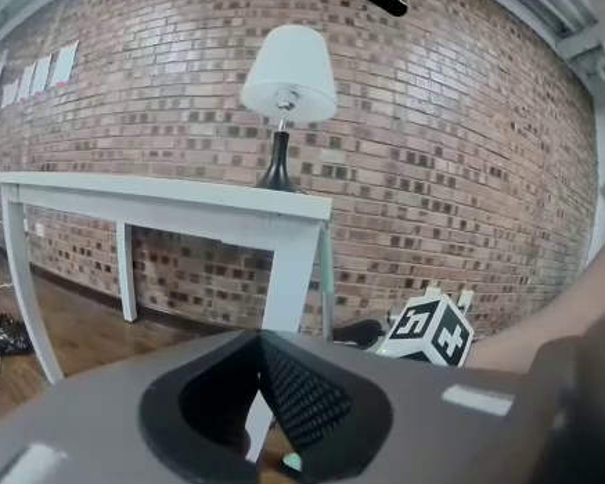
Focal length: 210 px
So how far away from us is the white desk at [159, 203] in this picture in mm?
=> 224 mm.
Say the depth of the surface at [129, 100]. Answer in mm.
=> 643 mm.
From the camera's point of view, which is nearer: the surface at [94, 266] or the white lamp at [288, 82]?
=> The white lamp at [288, 82].
